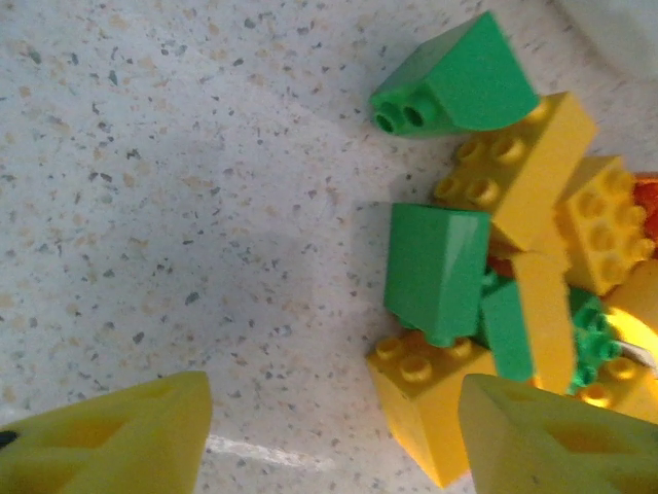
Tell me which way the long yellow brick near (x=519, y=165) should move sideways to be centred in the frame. left
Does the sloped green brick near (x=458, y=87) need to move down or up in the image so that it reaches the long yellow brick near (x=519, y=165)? down
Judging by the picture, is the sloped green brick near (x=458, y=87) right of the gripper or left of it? right
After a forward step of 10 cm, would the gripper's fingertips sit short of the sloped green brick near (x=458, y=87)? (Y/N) N
